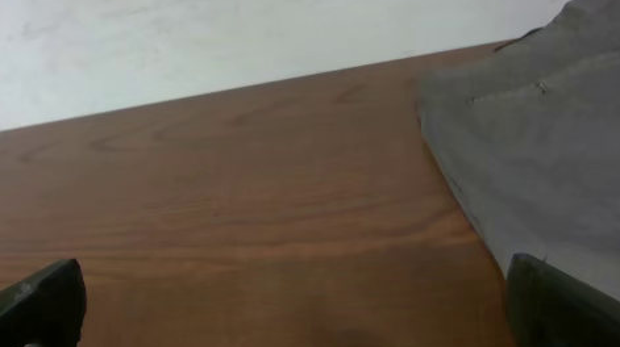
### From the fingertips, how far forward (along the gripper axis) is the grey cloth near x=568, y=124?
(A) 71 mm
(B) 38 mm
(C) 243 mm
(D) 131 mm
(C)

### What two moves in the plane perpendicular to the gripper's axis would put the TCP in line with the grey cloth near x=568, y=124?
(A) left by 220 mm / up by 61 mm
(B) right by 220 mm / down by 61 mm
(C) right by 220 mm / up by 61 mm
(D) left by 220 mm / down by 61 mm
(B)

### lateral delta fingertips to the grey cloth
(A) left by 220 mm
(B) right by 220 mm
(B)

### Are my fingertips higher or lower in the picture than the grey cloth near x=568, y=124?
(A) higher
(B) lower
(B)

